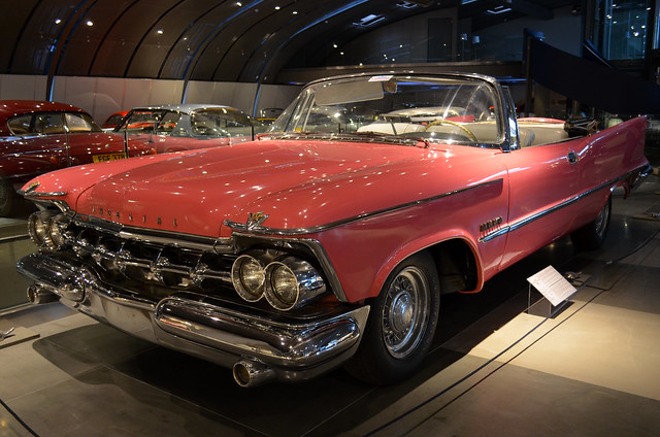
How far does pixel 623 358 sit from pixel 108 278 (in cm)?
265

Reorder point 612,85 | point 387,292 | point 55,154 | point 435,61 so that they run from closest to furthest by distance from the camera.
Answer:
point 387,292, point 55,154, point 612,85, point 435,61

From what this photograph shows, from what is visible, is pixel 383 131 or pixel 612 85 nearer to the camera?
pixel 383 131

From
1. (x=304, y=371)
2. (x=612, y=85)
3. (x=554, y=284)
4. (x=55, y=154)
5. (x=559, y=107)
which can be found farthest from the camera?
(x=559, y=107)

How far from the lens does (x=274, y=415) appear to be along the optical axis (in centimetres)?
261

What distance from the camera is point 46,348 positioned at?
3.41m

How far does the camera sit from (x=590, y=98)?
14.4 metres

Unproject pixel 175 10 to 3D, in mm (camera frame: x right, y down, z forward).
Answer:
(-5114, -6893, 19562)

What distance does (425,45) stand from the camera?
21.5 metres

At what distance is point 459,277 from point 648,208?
501 centimetres

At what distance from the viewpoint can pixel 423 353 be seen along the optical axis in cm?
297

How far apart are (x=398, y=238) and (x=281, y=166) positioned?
2.54 feet

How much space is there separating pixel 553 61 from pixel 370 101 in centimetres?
1208

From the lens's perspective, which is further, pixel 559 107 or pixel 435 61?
pixel 435 61

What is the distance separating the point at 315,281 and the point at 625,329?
220cm

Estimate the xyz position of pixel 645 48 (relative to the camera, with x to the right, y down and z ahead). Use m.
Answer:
(9.69, -5.22, 18.14)

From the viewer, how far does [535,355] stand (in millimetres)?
3133

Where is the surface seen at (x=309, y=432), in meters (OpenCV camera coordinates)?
(-0.08, 0.89, 2.45)

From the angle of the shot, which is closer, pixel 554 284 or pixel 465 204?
pixel 465 204

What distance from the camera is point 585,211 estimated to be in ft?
14.9

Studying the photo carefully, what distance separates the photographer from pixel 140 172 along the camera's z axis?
10.1 ft

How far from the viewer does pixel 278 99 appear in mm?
27719

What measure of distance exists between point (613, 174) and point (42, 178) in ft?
14.1
